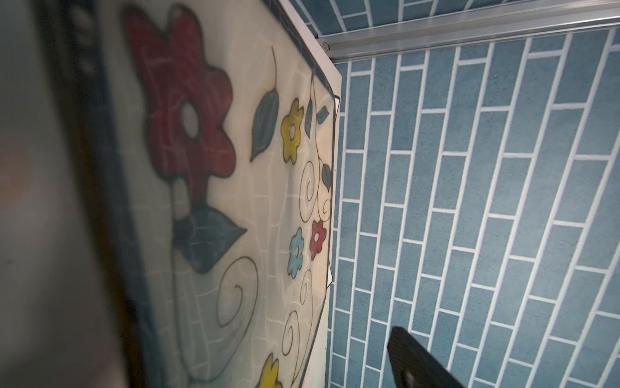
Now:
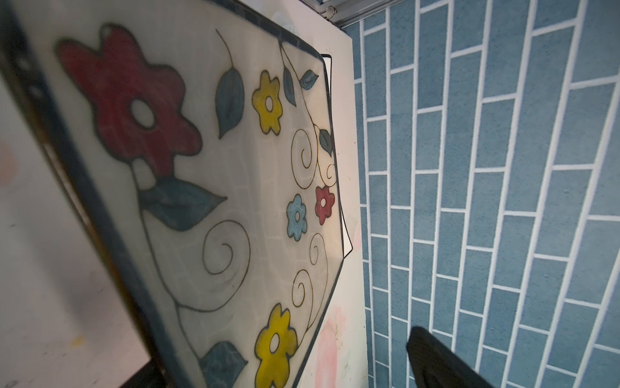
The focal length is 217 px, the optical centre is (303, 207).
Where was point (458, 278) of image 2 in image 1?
[412, 302]
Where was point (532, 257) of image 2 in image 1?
[470, 286]
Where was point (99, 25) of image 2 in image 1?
moved
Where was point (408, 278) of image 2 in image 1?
[370, 300]
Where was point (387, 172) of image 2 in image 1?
[359, 201]
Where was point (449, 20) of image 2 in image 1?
[423, 83]
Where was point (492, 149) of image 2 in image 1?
[447, 193]
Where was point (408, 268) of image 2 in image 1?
[370, 291]
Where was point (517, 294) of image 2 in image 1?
[457, 317]
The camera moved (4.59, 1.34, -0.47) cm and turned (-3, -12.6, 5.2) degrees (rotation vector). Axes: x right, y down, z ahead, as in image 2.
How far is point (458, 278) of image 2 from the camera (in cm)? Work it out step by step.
In image 1: (412, 302)
Lens distortion: small
With the camera's turn undone = (412, 302) rotated by (3, 12.6, -5.2) degrees = (486, 288)
Parallax in x = 486 − 458 = 28 px
Pixels from centre = 486 − 303 = 183 px
Depth = (focal length × move right − pixels from centre × move ahead) / parallax = (217 × 4.59 − 183 × (-0.47)) / 28 = (996.03 − (-86.01)) / 28 = 1082.04 / 28 = 38.6 cm
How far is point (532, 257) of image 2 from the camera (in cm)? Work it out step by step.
In image 1: (470, 286)
Lens distortion: small
With the camera's turn undone = (470, 286) rotated by (3, 12.6, -5.2) degrees = (567, 269)
Parallax in x = 567 − 532 = 35 px
Pixels from centre = 567 − 303 = 264 px
Depth = (focal length × move right − pixels from centre × move ahead) / parallax = (217 × 4.59 − 264 × (-0.47)) / 35 = (996.03 − (-124.08)) / 35 = 1120.11 / 35 = 32.0 cm
